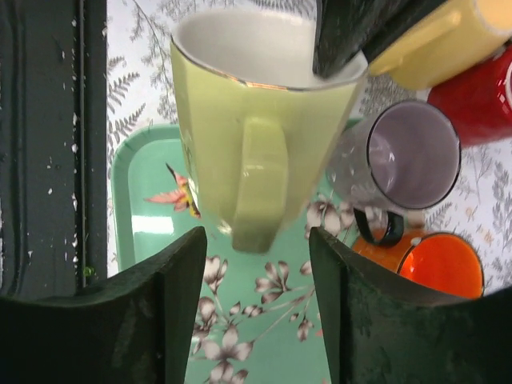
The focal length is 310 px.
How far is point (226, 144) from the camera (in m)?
0.125
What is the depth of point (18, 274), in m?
0.267
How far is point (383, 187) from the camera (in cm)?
32.7
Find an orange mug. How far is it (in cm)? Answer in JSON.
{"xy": [438, 260], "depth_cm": 30.0}
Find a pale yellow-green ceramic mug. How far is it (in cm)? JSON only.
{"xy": [262, 123], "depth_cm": 11.3}
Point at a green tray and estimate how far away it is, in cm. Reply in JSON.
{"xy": [258, 332], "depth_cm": 30.7}
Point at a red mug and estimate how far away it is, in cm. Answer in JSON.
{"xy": [474, 99], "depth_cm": 30.1}
